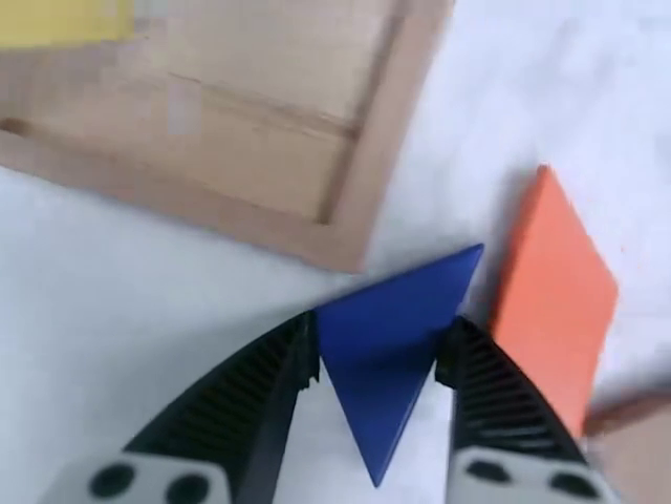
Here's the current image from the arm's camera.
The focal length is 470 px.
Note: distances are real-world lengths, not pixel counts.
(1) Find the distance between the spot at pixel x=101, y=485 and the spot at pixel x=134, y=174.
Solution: Straight line: 8.2 cm.
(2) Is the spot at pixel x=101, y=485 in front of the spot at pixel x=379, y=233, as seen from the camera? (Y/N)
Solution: Y
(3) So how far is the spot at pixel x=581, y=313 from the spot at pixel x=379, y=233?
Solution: 6.2 cm
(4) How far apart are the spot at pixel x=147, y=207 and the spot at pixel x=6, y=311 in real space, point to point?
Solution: About 5.3 cm.
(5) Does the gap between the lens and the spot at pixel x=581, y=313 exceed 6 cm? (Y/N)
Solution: Y
